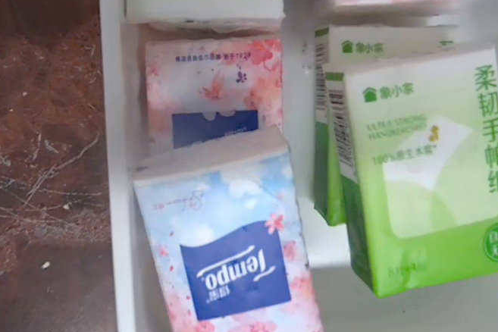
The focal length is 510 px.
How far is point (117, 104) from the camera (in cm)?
15.9
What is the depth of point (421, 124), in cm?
16.7
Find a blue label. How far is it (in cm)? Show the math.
Position in the image: (235, 267)
Opposite edges: (188, 281), (283, 259)
Span in pixels = sqrt((283 - 188)^2 + (281 - 259)^2) = 98 px
Real span: about 3.2 cm
Depth = focal length * real span / span in pixels = 510 * 3.2 / 98 = 16.7 cm
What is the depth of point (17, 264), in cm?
22.3
